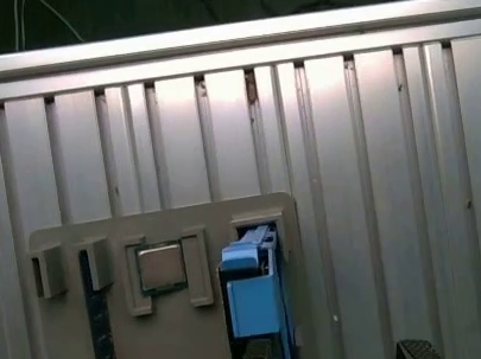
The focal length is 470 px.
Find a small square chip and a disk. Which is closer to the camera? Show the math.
Small square chip: pixel (162, 268), depth ≈ 35.6 cm
Disk: pixel (254, 293), depth ≈ 21.6 cm
Compare the depths: 21.6 < 35.6
Answer: disk
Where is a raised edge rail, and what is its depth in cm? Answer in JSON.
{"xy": [285, 24], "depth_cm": 37.4}
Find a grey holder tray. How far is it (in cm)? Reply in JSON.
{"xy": [166, 344], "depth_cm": 36.5}
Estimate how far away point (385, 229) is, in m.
0.379
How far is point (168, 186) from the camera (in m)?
0.376
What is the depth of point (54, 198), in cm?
37.1
